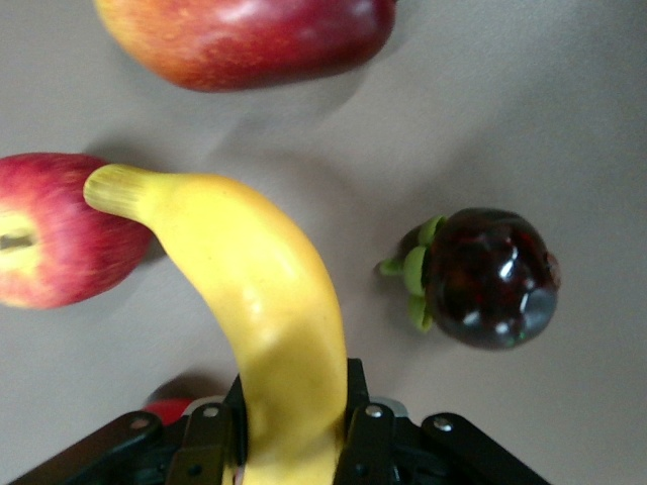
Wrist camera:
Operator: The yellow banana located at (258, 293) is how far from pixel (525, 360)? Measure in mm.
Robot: I'd say 171 mm.
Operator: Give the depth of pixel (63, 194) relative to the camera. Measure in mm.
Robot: 154 mm or so.
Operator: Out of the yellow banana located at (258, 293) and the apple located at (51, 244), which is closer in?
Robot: the yellow banana
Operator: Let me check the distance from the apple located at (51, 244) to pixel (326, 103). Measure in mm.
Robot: About 135 mm, straight-line.
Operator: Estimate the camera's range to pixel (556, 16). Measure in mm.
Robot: 173 mm.
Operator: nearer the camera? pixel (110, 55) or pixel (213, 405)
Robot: Pixel (213, 405) is nearer the lens.
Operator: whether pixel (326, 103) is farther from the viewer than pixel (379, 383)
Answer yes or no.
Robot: no
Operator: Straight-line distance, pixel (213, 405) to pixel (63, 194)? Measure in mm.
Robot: About 104 mm.
